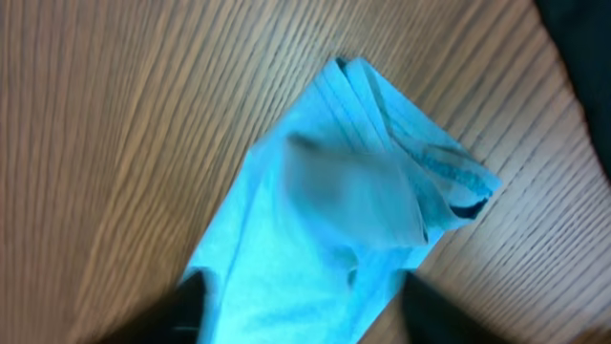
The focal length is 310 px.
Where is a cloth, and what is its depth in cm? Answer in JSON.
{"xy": [359, 182], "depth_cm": 18.8}
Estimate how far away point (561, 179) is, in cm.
18.1
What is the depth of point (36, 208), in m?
0.268
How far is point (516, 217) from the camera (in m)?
0.192
